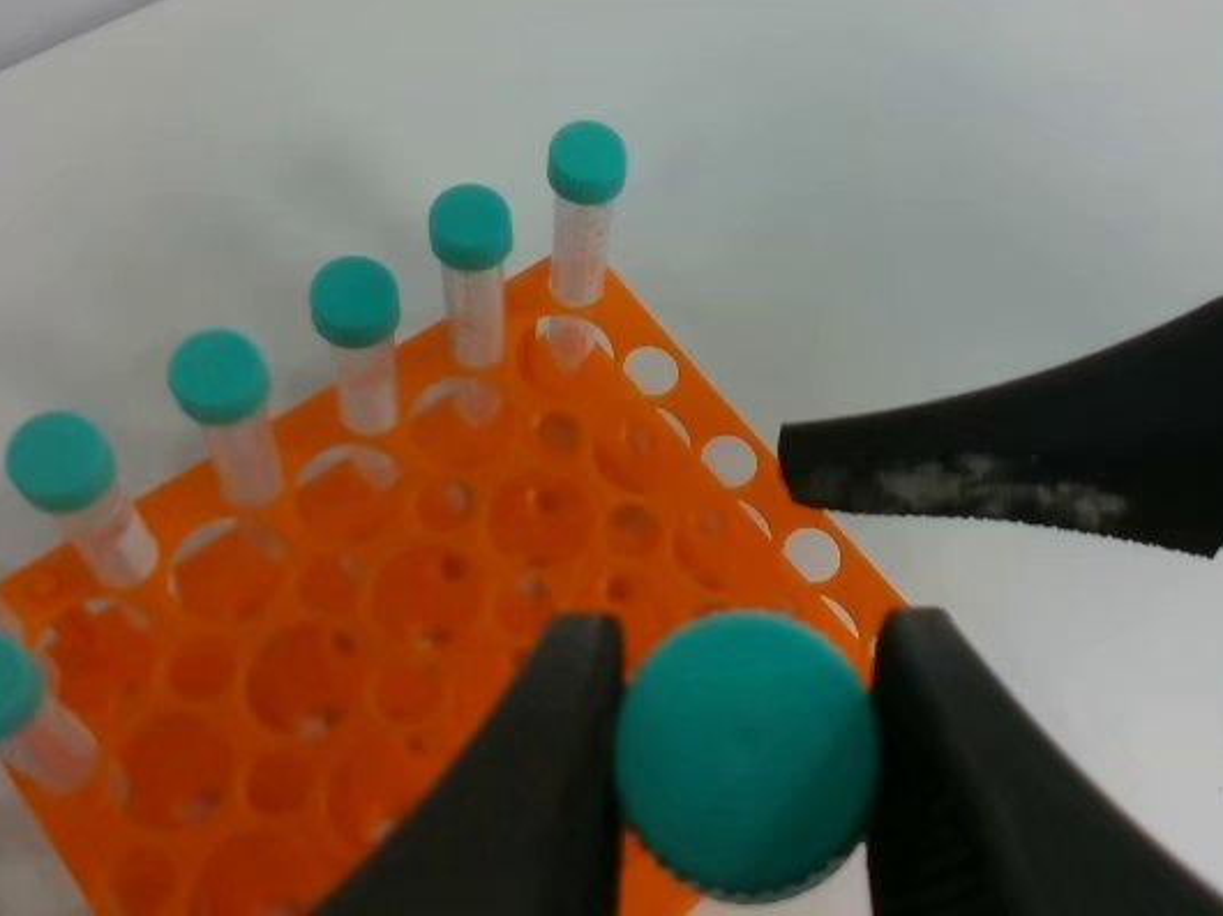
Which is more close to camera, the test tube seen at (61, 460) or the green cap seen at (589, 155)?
The test tube is nearer the lens.
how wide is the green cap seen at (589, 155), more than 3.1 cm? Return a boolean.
false
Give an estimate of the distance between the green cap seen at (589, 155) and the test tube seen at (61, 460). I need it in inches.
About 5.7 in, straight-line.
